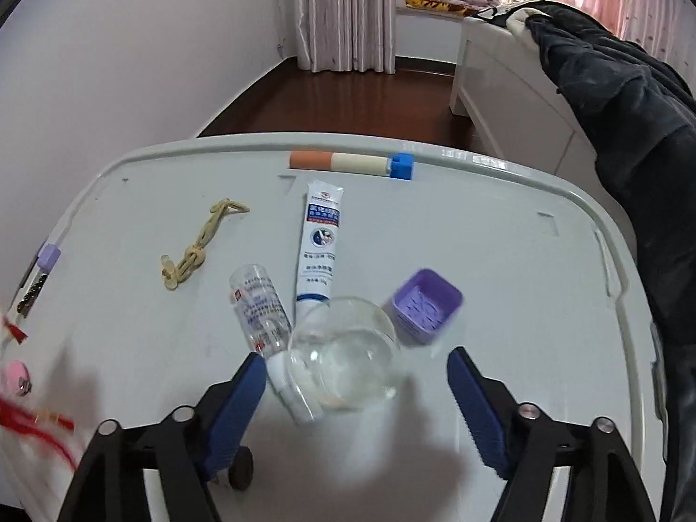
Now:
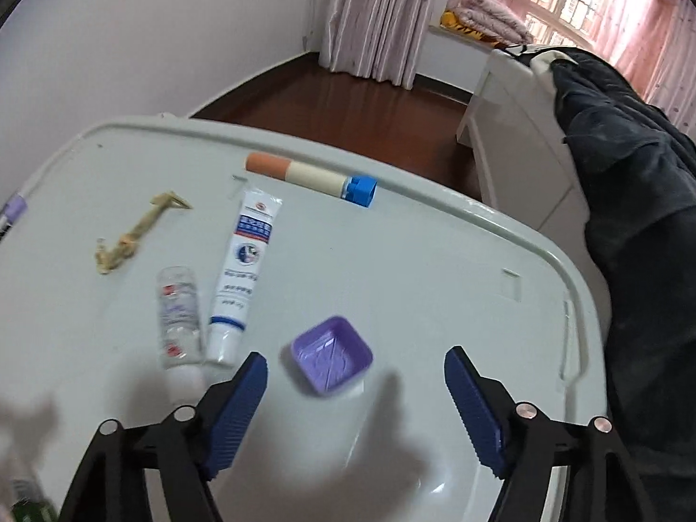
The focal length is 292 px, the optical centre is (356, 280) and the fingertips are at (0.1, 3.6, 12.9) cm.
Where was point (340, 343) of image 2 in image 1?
[426, 295]
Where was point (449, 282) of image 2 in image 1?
[498, 231]
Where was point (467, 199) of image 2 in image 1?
[490, 159]
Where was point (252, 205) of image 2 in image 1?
[317, 195]
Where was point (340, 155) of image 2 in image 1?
[371, 140]
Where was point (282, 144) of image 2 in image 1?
[314, 141]
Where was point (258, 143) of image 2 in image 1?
[292, 144]
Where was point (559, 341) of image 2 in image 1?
[599, 264]
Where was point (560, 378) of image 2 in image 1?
[607, 296]
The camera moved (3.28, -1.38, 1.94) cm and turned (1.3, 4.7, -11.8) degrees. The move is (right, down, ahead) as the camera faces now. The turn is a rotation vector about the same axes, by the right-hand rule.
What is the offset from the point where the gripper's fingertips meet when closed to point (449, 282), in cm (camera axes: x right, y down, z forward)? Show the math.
Match in image 1: (498, 231)
Lens distortion: too large to triangulate
Depth by eye ≈ 18.9 cm
Right of the camera ≈ 6.3 cm
Down from the camera ≈ 0.1 cm
Offset = (right, down, depth) - fingertips = (6.3, 0.1, 18.9) - (0.1, 3.6, 12.9) = (6.2, -3.5, 6.0) cm
Between the fingers? no
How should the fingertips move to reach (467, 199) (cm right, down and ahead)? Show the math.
Match in image 1: (490, 159)
Lens distortion: too large to triangulate
Depth by eye ≈ 23.5 cm
Right of the camera ≈ 9.7 cm
Down from the camera ≈ -7.1 cm
Offset = (right, down, depth) - fingertips = (9.7, -7.1, 23.5) - (0.1, 3.6, 12.9) = (9.6, -10.7, 10.6) cm
Between the fingers? no
